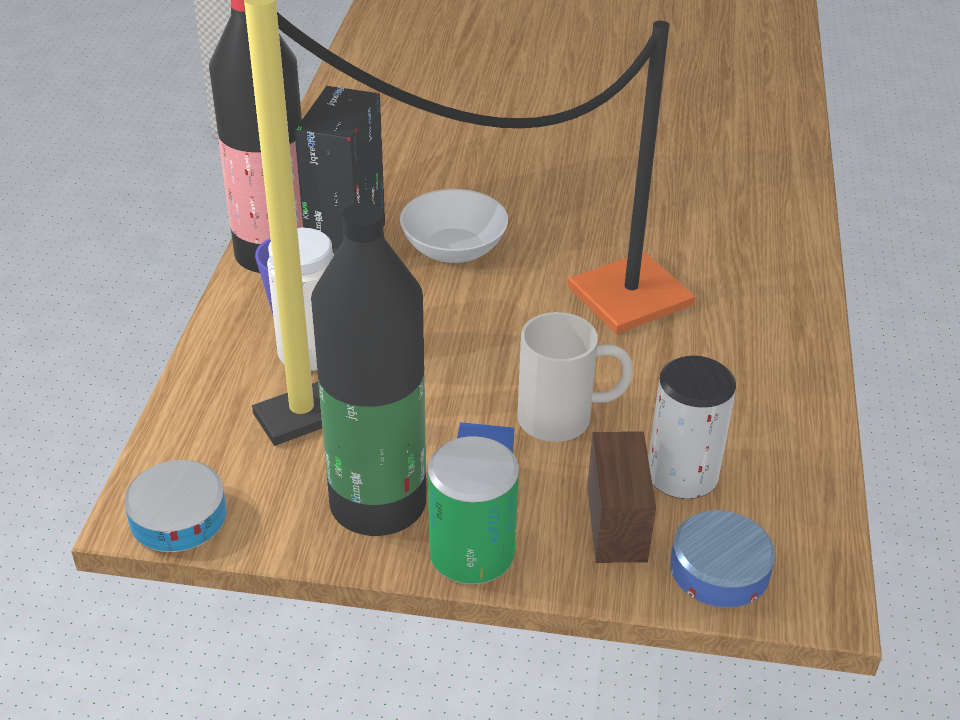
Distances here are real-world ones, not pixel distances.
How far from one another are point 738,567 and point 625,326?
13.89 inches

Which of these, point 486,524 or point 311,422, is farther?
point 311,422

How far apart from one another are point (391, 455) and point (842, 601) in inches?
15.71

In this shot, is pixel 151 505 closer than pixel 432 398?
Yes

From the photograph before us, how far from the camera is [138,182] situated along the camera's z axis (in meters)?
2.910

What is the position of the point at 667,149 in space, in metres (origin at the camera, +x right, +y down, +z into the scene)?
(0.236, -0.265, 1.636)

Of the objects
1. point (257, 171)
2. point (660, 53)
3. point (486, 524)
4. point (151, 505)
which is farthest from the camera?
point (257, 171)

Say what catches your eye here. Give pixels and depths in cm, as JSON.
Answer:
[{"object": "can", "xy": [722, 558], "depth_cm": 108.3}, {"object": "mug", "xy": [562, 382], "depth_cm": 118.6}]

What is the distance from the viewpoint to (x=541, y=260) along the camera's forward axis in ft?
4.770

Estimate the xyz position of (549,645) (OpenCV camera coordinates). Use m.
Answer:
(0.105, 0.433, 1.968)

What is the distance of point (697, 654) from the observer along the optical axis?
1959 millimetres

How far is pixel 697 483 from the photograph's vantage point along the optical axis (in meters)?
1.164

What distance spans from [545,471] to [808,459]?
0.249 meters

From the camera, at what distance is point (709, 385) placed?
1.116 metres

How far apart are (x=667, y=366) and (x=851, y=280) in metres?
1.661

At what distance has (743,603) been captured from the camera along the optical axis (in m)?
1.082

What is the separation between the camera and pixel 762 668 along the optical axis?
1.942 m

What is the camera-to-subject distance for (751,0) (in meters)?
1.961
